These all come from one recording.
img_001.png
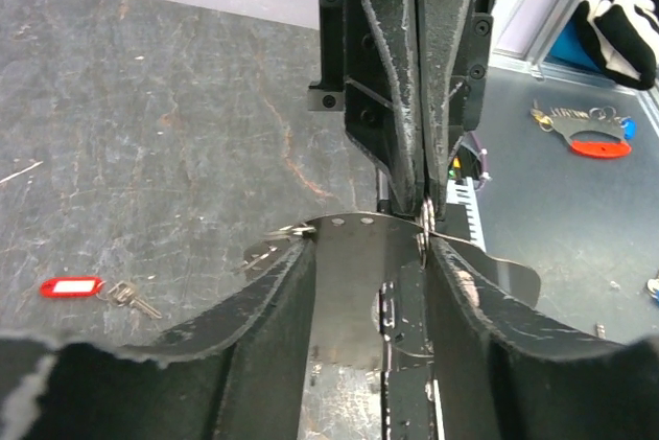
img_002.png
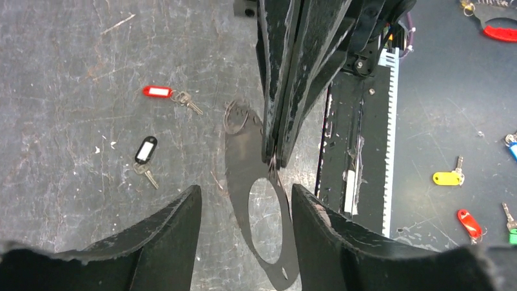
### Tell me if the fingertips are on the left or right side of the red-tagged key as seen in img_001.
Right.

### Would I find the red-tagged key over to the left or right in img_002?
Left.

